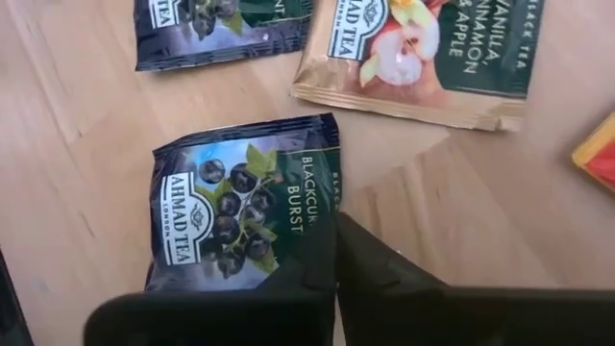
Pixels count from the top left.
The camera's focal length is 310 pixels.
(1) Depth check: is pixel (275, 322) in front of pixel (72, 129) from the camera's point of view?
(a) No
(b) Yes
Solution: (b)
(2) I need to know: is pixel (349, 238) over 4 cm from the camera?
(a) Yes
(b) No
Solution: (a)
(3) From the camera, how far is pixel (342, 234)?
(a) 9 cm
(b) 15 cm
Solution: (a)
(4) How far does pixel (303, 275) lie from the point of view of this shot?
(a) 6 cm
(b) 12 cm
Solution: (a)
(5) With pixel (594, 317) as zero, what's the depth of pixel (105, 39)?
(a) 13 cm
(b) 6 cm
Solution: (a)
(6) What's the distance between pixel (275, 322) and pixel (349, 238)?
(a) 5 cm
(b) 8 cm
Solution: (a)
